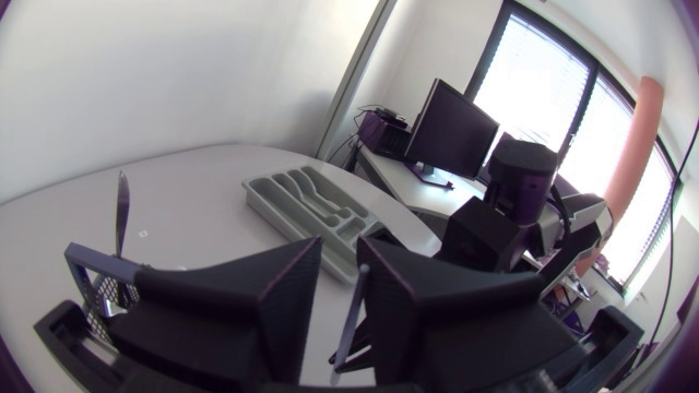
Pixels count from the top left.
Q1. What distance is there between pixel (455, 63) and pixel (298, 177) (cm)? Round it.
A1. That's roughly 190 cm.

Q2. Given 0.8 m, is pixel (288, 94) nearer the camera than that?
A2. no

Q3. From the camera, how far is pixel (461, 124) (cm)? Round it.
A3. Pixel (461, 124) sits about 127 cm away.

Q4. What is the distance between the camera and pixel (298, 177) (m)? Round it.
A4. I'd estimate 0.75 m.

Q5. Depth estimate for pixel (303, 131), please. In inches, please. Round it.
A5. Roughly 51 in from the viewpoint.

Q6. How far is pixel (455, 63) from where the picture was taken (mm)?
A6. Close to 1855 mm.

